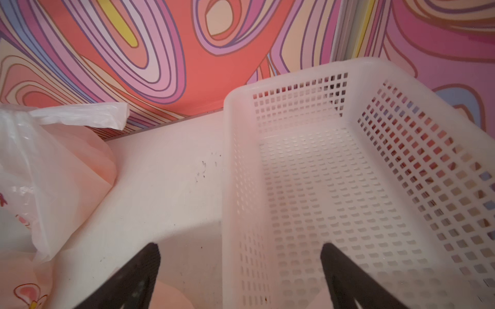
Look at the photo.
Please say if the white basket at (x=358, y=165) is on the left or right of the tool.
Right.

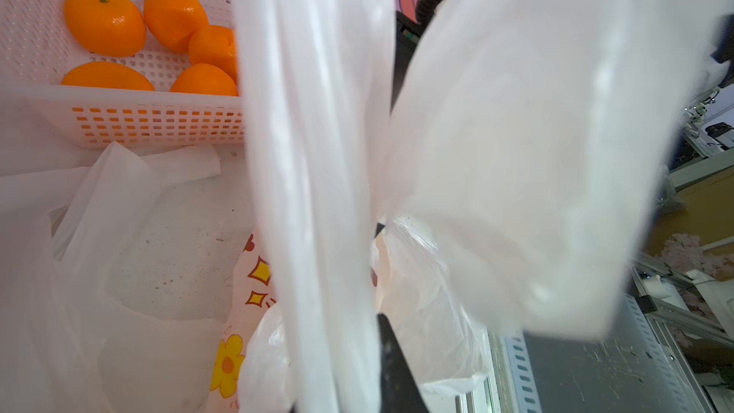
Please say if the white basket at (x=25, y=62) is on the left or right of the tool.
Left.

